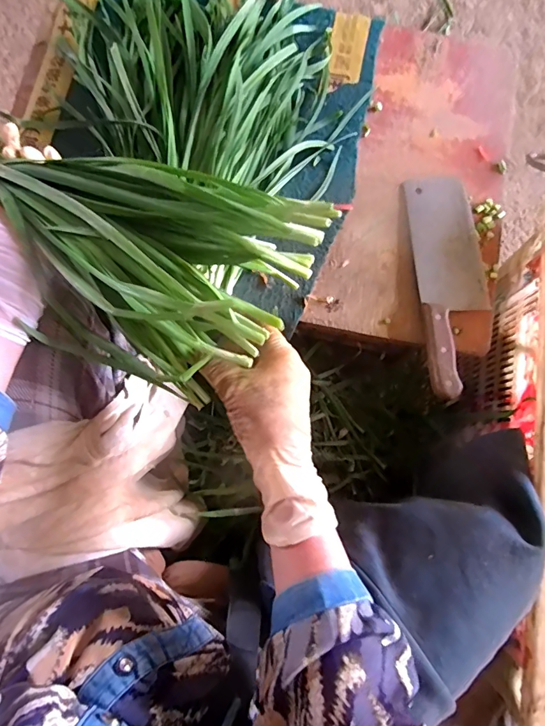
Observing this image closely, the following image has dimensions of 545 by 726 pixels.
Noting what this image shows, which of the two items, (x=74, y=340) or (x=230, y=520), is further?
(x=230, y=520)

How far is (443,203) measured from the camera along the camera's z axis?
0.594 m

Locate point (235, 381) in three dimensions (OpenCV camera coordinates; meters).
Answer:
(-0.028, 0.014, 0.326)

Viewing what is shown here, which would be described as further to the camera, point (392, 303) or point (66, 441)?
point (392, 303)

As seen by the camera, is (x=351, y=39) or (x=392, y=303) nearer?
(x=392, y=303)

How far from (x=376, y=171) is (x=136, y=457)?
19.76 inches

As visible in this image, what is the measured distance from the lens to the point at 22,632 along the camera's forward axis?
307mm

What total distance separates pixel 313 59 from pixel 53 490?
658 millimetres

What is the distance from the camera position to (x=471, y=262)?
0.569 metres

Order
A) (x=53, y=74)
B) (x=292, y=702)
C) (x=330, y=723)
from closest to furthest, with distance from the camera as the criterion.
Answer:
(x=330, y=723), (x=292, y=702), (x=53, y=74)

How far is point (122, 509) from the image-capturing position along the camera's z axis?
0.444 m

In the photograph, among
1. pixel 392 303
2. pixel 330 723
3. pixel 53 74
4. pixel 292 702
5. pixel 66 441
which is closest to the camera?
pixel 330 723

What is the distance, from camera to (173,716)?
0.296 metres

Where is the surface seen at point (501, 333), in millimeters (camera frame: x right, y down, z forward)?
(345, -45, 656)

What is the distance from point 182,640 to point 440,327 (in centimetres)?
43.0

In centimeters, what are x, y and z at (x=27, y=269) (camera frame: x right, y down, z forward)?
(-19.1, -7.3, 33.9)

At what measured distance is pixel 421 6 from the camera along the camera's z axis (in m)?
1.091

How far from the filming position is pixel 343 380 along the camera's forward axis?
2.468 ft

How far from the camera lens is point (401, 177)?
62.2 cm

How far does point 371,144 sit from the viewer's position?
24.62 inches

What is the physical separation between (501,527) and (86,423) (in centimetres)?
40.6

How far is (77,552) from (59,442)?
10.8 cm

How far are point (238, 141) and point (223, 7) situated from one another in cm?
28.6
